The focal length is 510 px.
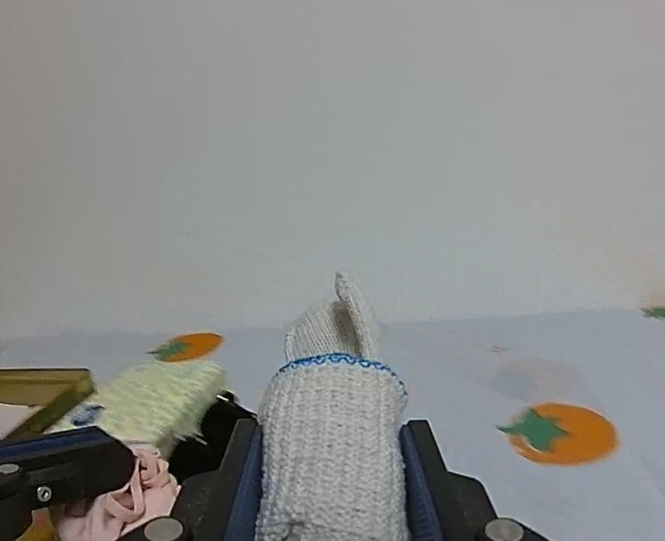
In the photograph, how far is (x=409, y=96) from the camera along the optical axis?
0.544 meters

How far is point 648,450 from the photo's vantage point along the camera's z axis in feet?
0.890

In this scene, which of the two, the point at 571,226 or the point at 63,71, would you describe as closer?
the point at 571,226

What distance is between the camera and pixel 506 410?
0.361 metres

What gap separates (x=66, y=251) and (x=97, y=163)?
0.471ft

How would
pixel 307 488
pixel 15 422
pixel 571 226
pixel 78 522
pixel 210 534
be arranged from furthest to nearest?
pixel 571 226
pixel 15 422
pixel 78 522
pixel 307 488
pixel 210 534

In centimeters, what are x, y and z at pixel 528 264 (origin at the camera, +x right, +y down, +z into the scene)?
(22.7, -0.9, 56.2)

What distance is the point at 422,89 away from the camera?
539 millimetres

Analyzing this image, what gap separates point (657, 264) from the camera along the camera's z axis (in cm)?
52.7

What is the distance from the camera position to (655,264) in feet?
1.729

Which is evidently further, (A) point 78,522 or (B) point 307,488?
(A) point 78,522

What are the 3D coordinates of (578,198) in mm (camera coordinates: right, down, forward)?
(280, -86, 532)

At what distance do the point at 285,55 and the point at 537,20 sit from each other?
0.962 feet

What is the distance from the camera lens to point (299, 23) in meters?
0.546

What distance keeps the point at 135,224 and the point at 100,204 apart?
6.5cm

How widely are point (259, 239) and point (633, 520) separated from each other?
505mm

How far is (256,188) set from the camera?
604 millimetres

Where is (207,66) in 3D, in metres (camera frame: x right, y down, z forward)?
(-0.152, -0.253, 0.579)

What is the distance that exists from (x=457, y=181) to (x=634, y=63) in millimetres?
264

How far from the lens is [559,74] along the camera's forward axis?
1.654ft

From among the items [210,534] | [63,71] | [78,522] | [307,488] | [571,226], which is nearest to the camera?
[210,534]

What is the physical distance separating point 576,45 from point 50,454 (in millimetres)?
599
